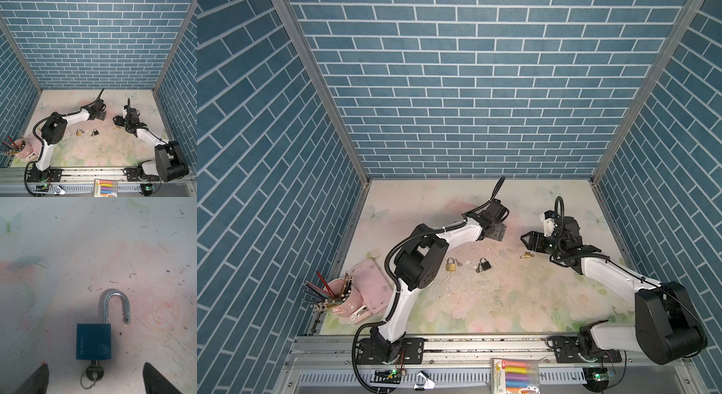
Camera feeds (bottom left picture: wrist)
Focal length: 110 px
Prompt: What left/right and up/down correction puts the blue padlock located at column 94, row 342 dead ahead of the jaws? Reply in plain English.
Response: For a straight-on approach to the blue padlock located at column 94, row 342, shift the end effector 0.0 centimeters to the right and 0.2 centimeters up.

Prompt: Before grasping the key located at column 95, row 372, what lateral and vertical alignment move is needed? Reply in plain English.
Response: Pointing the fingers straight at the key located at column 95, row 372 calls for a shift of 0.1 centimeters to the right and 2.6 centimeters down.

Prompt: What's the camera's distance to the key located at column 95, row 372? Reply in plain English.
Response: The z-distance from the camera to the key located at column 95, row 372 is 11.8 centimeters.

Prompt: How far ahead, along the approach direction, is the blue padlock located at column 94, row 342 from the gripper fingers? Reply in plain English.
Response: Moving straight along its axis, the tool tip reaches the level of the blue padlock located at column 94, row 342 after 2.6 centimeters.

